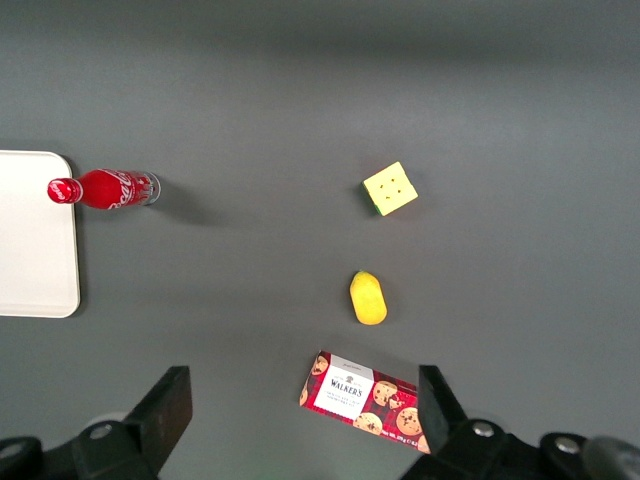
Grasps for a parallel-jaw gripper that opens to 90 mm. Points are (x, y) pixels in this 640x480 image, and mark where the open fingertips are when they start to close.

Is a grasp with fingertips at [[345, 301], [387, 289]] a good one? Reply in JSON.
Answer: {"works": true}

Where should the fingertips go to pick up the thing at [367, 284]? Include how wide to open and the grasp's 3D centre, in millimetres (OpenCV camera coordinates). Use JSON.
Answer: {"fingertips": [[346, 302], [387, 291]], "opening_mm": 65, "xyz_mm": [65, 86, 586]}

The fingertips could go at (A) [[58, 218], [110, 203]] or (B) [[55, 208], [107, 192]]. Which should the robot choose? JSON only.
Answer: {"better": "B", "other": "slips"}

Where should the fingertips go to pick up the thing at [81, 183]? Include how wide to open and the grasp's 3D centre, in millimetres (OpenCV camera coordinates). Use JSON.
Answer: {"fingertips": [[75, 156], [97, 218]], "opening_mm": 72, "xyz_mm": [-269, -59, 431]}

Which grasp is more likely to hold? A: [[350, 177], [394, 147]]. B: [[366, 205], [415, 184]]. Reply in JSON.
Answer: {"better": "B", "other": "slips"}

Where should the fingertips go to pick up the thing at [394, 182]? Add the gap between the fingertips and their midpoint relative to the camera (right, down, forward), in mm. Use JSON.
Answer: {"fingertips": [[364, 202], [410, 175]], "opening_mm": 74, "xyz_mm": [88, -72, 543]}

